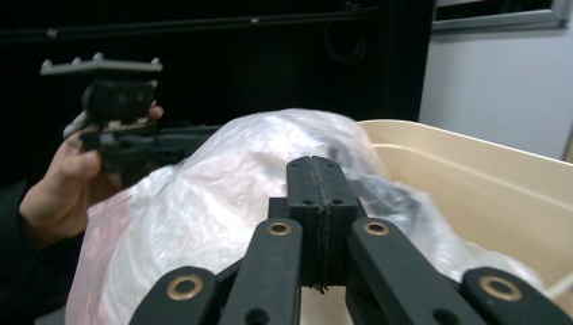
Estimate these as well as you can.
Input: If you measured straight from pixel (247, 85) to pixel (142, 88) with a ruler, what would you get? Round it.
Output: That's roughly 4 ft.
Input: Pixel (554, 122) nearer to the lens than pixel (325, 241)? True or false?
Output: false
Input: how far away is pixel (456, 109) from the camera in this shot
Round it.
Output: 5 ft from the camera.
